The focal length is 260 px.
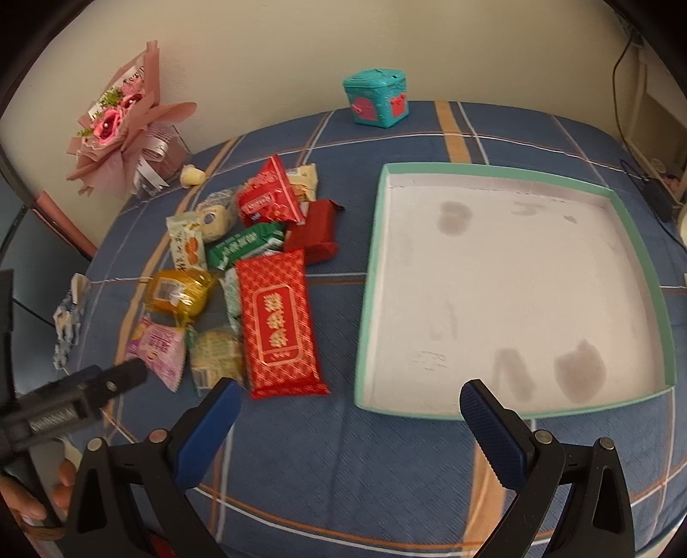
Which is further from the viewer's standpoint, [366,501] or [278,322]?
[278,322]

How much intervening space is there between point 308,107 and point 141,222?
0.423m

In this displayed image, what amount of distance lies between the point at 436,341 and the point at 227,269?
194mm

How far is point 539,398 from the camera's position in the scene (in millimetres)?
143

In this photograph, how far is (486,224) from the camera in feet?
0.709

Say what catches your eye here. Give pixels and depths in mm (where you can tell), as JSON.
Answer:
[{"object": "teal-rimmed white tray", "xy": [506, 283], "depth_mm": 187}, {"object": "long red pack", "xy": [277, 326], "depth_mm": 193}, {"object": "pink flower bouquet", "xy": [124, 124]}, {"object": "teal toy chest", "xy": [378, 98], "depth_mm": 290}]

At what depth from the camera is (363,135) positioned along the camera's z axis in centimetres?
32.9

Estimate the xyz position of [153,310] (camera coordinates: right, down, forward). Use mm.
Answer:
(-225, 9, 246)

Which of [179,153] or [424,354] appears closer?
[424,354]

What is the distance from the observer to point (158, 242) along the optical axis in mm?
346

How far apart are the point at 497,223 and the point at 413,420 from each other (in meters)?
0.189

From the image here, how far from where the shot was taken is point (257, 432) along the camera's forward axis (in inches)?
7.15

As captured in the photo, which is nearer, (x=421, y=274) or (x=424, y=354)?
(x=424, y=354)

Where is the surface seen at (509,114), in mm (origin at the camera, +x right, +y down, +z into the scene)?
(279, -327, 307)

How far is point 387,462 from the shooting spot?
15.4 centimetres

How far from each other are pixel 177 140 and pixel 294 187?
437 mm

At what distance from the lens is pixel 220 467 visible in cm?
17.2

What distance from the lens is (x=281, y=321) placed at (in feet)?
0.637
